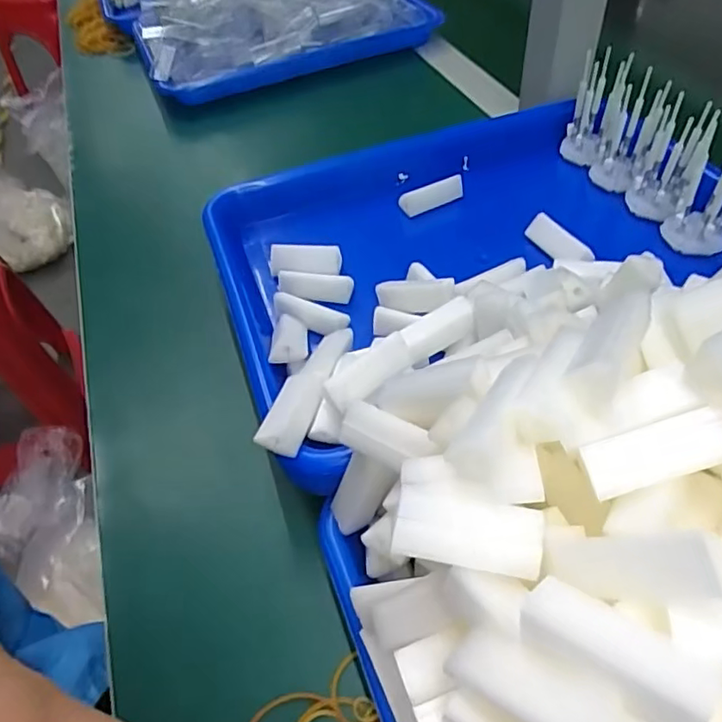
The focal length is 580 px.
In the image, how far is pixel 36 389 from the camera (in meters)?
1.051

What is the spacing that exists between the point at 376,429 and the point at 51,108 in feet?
5.579

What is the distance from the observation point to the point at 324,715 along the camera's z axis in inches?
9.76

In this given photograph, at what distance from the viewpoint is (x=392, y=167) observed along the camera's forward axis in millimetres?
436

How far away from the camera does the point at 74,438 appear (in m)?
1.127

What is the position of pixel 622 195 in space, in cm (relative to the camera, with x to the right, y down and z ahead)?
(19.0, -12.0, 41.9)

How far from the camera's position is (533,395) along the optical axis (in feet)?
0.603

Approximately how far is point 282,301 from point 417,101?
1.320 feet

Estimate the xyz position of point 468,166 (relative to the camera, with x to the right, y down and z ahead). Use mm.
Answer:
(86, -156, 463)

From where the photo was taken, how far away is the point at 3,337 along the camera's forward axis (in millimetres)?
1005

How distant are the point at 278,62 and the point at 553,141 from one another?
0.333 m

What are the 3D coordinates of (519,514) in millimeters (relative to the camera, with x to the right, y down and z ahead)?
(50, 48, 180)

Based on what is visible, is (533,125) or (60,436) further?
(60,436)

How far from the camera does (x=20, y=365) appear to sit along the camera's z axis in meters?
1.022

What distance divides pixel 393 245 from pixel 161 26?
44.2 centimetres

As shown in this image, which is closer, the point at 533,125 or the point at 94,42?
the point at 533,125

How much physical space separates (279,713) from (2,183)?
184.7 cm

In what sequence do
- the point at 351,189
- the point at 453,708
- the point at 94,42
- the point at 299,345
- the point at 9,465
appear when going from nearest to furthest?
1. the point at 453,708
2. the point at 299,345
3. the point at 351,189
4. the point at 94,42
5. the point at 9,465

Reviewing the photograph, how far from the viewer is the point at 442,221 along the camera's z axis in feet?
1.418

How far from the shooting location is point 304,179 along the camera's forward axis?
42.4 cm

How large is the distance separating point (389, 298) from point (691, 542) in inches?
8.69

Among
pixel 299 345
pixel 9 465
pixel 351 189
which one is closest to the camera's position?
pixel 299 345

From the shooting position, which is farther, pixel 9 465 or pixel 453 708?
pixel 9 465
